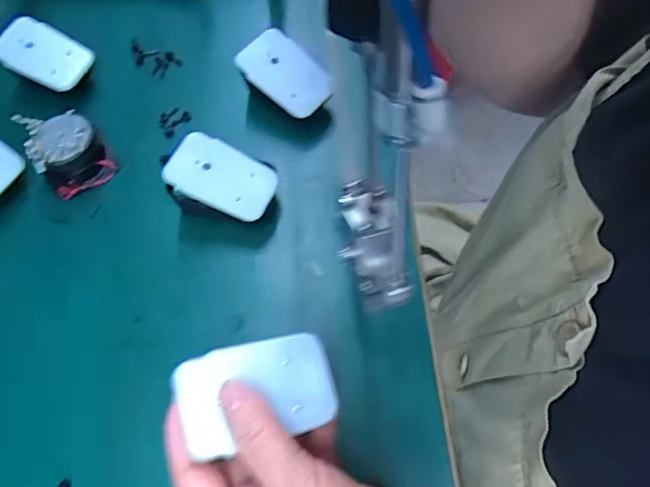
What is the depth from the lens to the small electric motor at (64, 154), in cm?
40.0
